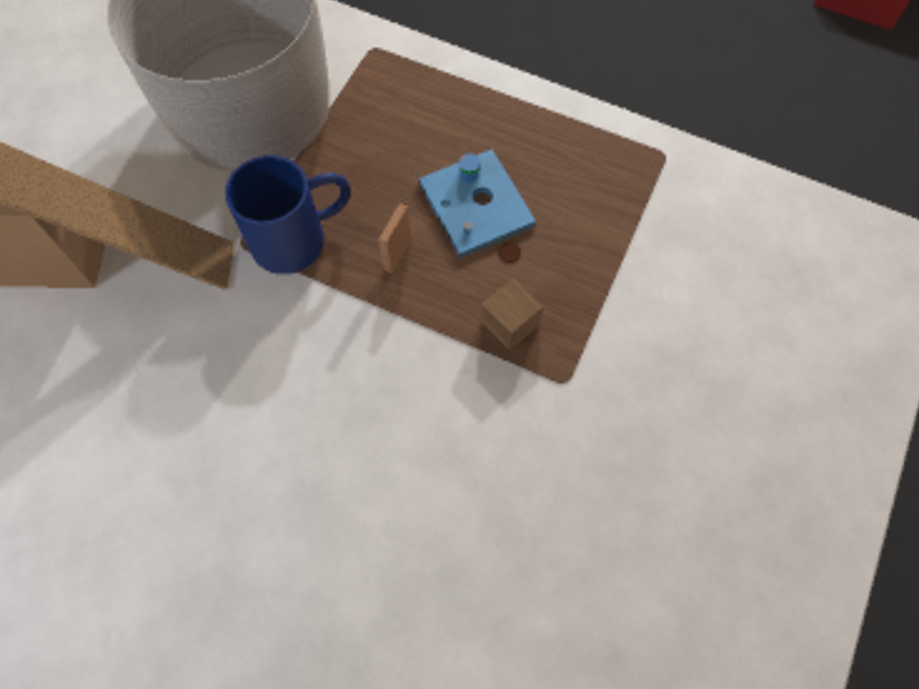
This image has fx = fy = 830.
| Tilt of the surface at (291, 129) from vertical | 5 deg |
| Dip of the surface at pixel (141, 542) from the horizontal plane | 0 deg |
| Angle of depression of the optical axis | 67 deg |
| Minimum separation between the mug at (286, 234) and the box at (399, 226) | 52 millimeters |
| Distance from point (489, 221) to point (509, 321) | 126 millimeters |
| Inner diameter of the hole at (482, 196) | 21 millimeters |
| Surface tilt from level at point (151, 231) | 46 deg |
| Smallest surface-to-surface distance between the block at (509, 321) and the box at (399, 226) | 99 millimeters |
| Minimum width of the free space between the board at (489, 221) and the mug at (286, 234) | 78 millimeters |
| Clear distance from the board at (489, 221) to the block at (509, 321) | 59 millimeters |
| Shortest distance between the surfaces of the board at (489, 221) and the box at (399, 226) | 33 millimeters |
